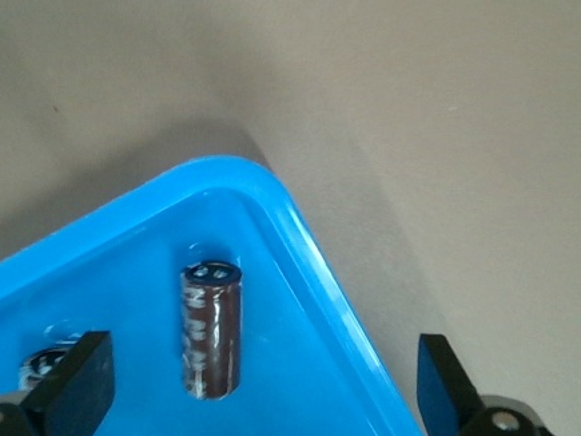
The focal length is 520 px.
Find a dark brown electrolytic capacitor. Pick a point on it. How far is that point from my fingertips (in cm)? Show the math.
Where the fingertips would meet: at (265, 362), depth ~ 16.4 cm
Dark brown electrolytic capacitor: at (211, 281), depth ~ 24.6 cm
Ahead = object depth - fingertip depth = 24.6 - 16.4 = 8.2 cm
Right of the fingertips ~ -3.1 cm
Down from the fingertips ~ -0.8 cm
Distance = sqrt(ahead**2 + right**2 + down**2) = sqrt(8.2**2 + (-3.1)**2 + (-0.8)**2) = 8.8 cm
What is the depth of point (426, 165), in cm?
27.2
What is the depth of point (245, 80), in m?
0.251
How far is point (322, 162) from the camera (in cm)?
26.5
